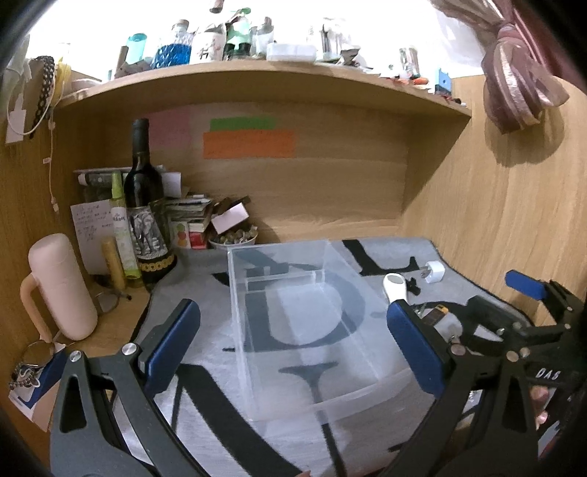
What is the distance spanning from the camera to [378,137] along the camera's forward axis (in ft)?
1.658

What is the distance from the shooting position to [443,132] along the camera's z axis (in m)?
0.394

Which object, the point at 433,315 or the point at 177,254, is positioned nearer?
the point at 433,315

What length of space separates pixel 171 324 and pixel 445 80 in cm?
59.0

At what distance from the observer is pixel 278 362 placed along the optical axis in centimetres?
22.9

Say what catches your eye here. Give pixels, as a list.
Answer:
- pink mug (61, 290)

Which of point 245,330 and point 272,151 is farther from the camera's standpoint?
point 272,151

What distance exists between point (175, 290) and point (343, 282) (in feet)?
0.878

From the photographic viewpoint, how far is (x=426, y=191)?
0.487m

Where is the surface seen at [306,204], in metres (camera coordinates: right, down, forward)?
(0.030, -0.080, 0.539)

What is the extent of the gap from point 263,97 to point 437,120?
0.400 metres

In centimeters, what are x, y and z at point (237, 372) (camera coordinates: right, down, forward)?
(-6.2, 14.9, 21.0)

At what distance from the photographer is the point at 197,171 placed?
1.494 ft

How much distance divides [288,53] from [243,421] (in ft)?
1.313

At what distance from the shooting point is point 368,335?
25.1 centimetres

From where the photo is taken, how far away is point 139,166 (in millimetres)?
271

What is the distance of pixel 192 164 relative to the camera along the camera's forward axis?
44.7cm
